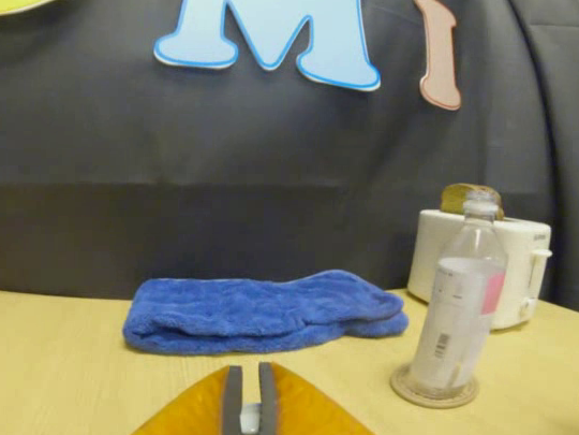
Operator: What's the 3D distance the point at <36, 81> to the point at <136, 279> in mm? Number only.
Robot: 369
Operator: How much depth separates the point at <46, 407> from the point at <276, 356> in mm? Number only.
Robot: 164
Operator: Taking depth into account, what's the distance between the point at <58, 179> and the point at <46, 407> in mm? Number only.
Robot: 341
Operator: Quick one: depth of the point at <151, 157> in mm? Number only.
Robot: 435
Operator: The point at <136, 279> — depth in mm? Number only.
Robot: 448
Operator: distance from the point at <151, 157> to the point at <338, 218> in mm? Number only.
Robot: 303
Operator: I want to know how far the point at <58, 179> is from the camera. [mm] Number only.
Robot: 390
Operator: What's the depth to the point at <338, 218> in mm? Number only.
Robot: 544
